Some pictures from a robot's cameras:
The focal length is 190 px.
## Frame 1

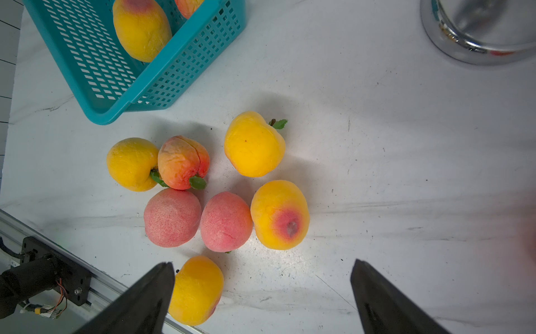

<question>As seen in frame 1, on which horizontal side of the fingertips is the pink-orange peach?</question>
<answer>left</answer>
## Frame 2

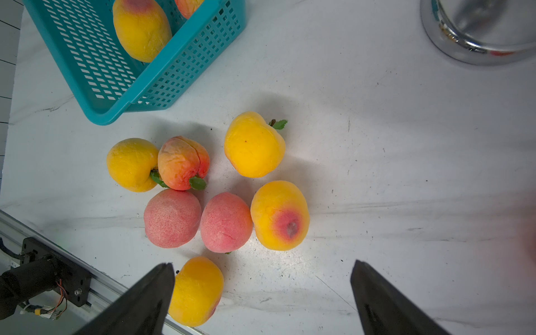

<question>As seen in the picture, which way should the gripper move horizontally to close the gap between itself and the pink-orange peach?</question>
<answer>left</answer>
